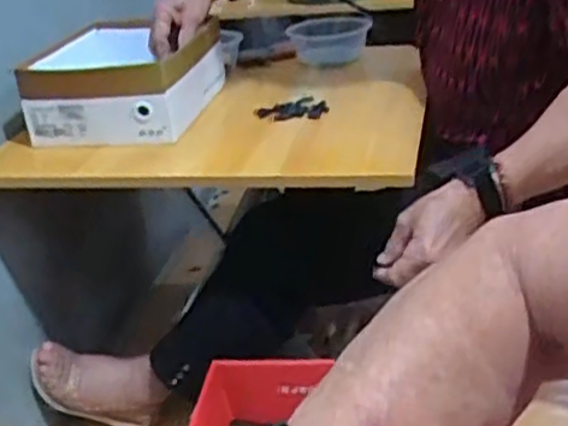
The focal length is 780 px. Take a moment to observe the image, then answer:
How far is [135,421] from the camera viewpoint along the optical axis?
1255 millimetres

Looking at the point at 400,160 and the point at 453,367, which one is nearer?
the point at 453,367

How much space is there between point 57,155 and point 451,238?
0.558 m

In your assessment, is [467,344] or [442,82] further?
[442,82]

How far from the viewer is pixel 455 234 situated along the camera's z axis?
0.840m

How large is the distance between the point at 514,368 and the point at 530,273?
40mm

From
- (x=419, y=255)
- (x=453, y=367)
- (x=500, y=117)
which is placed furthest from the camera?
(x=500, y=117)

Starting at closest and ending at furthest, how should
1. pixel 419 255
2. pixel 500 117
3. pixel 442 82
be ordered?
pixel 419 255
pixel 500 117
pixel 442 82

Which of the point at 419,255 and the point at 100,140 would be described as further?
the point at 100,140

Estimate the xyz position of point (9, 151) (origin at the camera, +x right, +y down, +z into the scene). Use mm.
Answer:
(-390, -87, 1108)

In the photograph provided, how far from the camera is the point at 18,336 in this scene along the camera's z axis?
3.770 ft

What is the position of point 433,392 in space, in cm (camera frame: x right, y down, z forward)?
(6.1, 7.3, 31.1)

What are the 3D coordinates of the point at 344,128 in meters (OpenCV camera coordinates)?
(0.087, -0.121, 1.137)

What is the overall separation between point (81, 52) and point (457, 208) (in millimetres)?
673

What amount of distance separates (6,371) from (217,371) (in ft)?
1.028

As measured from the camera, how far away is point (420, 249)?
833 mm

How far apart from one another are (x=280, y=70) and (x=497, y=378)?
1.078m

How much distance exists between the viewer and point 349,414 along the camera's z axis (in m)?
0.302

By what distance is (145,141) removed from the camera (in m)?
1.090

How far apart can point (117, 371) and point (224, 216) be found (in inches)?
11.83

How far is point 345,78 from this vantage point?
1276mm

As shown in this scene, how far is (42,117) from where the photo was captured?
1080mm

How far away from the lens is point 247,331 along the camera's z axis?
1.165 m
